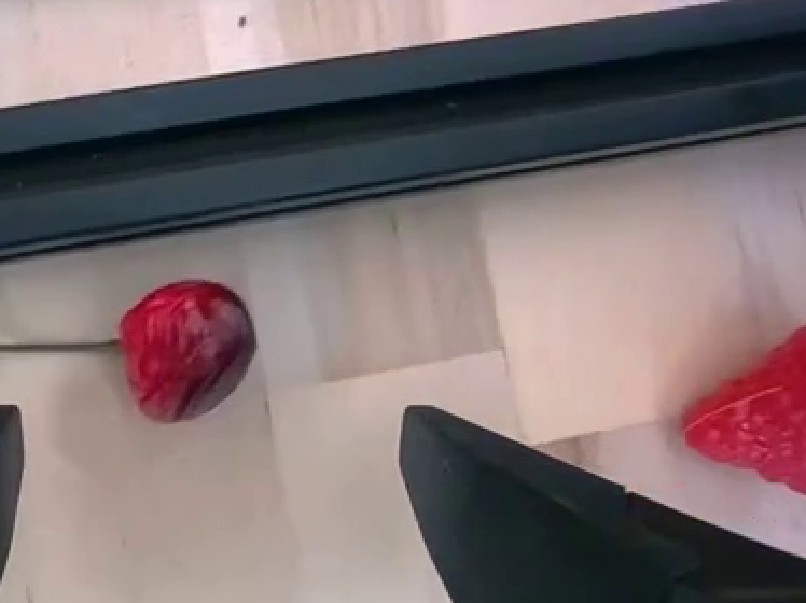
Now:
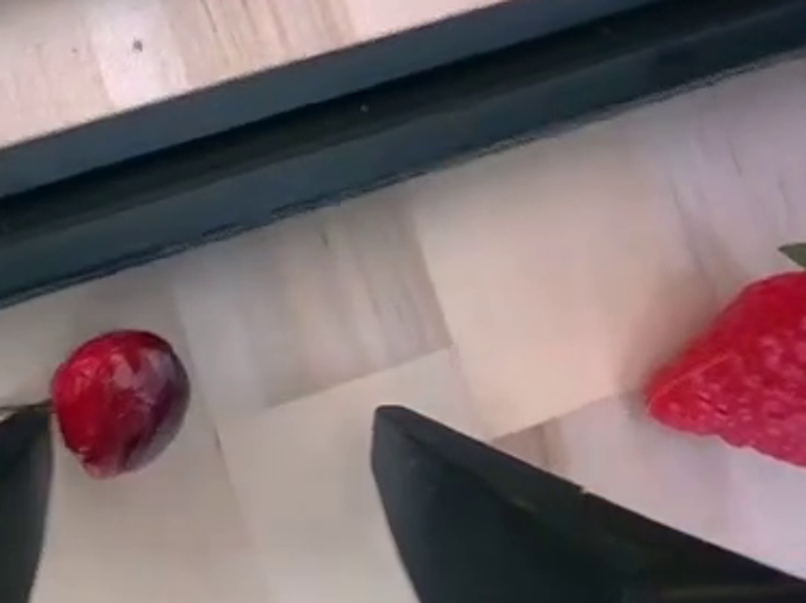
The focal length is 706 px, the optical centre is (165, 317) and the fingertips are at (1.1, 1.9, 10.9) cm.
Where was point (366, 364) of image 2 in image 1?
[418, 353]
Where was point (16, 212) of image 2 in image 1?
[110, 156]
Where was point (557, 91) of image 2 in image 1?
[632, 114]
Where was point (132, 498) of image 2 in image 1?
[184, 446]
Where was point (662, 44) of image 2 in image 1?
[735, 83]
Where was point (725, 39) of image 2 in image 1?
[797, 86]
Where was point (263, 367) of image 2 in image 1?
[323, 338]
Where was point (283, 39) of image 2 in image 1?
[378, 31]
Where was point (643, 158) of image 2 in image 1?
[708, 192]
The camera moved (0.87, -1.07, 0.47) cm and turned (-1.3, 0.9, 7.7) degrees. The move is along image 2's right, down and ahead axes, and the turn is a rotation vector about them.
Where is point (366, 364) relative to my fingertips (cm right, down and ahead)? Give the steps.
In image 1: (418, 353)
Lens distortion: small
With the camera's turn undone = (418, 353) rotated by (1.3, -0.9, -7.7) degrees = (407, 304)
Shift in y = 304 - 364 = -60 px
Pixels from centre = 304 - 317 = -13 px
Depth = (focal length * move down - pixels from centre * move ahead) / shift = (706 * (-1.07) - (-13) * 0.47) / (-60) = (-755.42 - (-6.11)) / (-60) = -749.31 / (-60) = 12.5 cm
Right of the camera = (x - centre x) * depth / focal length = (366 - 165) * 12.5 / 706 = 3.6 cm
Down from the camera = (y - centre y) * depth / focal length = (364 - 317) * 12.5 / 706 = 0.8 cm
From the fingertips = (right, down, depth) - fingertips = (3.6, 0.8, 12.5) - (1.1, 1.9, 10.9) = (2.5, -1.1, 1.6) cm
Between the fingers? no
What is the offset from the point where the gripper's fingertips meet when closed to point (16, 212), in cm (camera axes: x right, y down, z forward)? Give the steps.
In image 1: (110, 156)
Lens distortion: small
With the camera's turn undone = (110, 156) rotated by (1.3, -0.9, -7.7) degrees = (76, 148)
Shift in y = 148 - 212 = -64 px
Pixels from centre = 148 - 317 = -169 px
Depth = (focal length * move down - pixels from centre * move ahead) / shift = (706 * (-1.07) - (-169) * 0.47) / (-64) = (-755.42 - (-79.43)) / (-64) = -675.99 / (-64) = 10.6 cm
Right of the camera = (x - centre x) * depth / focal length = (16 - 165) * 10.6 / 706 = -2.2 cm
Down from the camera = (y - centre y) * depth / focal length = (212 - 317) * 10.6 / 706 = -1.6 cm
From the fingertips = (right, down, depth) - fingertips = (-2.2, -1.6, 10.6) - (1.1, 1.9, 10.9) = (-3.3, -3.5, -0.3) cm
Between the fingers? no
